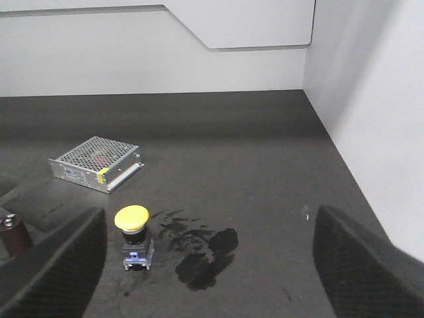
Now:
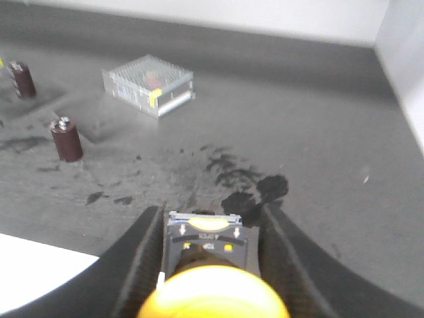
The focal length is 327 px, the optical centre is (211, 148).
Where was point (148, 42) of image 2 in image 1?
[95, 119]
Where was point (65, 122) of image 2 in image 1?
[11, 218]
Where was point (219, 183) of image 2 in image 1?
[172, 249]
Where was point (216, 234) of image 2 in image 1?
out of view
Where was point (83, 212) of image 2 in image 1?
hidden
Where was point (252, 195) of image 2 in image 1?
[205, 254]
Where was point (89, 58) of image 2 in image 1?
[37, 145]
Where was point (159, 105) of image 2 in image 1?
[108, 181]
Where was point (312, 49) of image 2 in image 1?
[249, 100]
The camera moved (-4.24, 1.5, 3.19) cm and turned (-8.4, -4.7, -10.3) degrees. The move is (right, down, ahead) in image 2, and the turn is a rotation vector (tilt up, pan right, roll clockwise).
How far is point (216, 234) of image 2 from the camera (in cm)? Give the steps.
Same point in image 1: out of view, so can't triangulate
Depth ~ 10.9 cm
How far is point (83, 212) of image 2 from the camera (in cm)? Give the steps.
Same point in image 1: hidden, so can't triangulate
Depth ~ 37.0 cm
